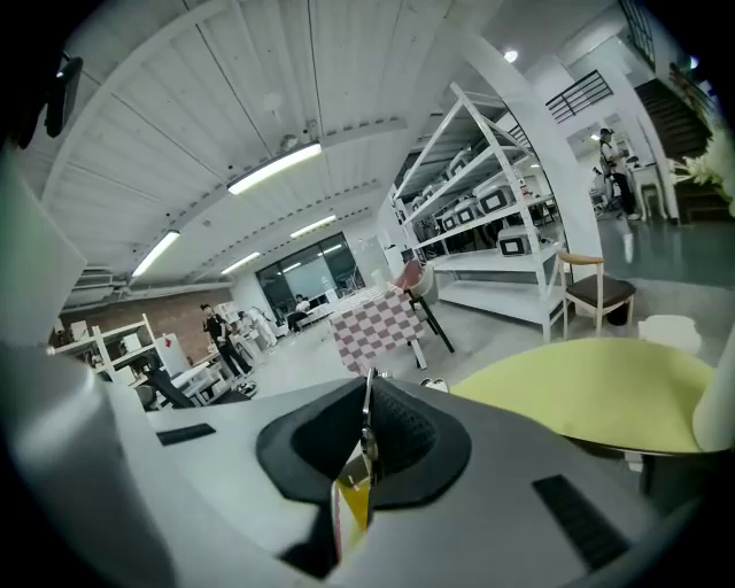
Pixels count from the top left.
which one closer to camera, the point at (374, 182) or the point at (329, 309)? Return JSON. -> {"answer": "point at (374, 182)"}
How far does the point at (225, 232) lie from the point of view of this shot (m)? Return JSON. -> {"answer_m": 2.94}
Which object has the greater depth, the point at (226, 226) or the point at (232, 257)? Return JSON. -> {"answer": "point at (232, 257)"}
The point at (273, 306) is how far from the camera (m)? Return JSON. -> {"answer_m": 4.95}
Let me check the distance from the point at (374, 182) to the point at (273, 306). [m] Return JSON. -> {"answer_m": 4.59}
Estimate the distance from the camera to the point at (322, 369). [m] Return JSON. -> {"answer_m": 2.34}
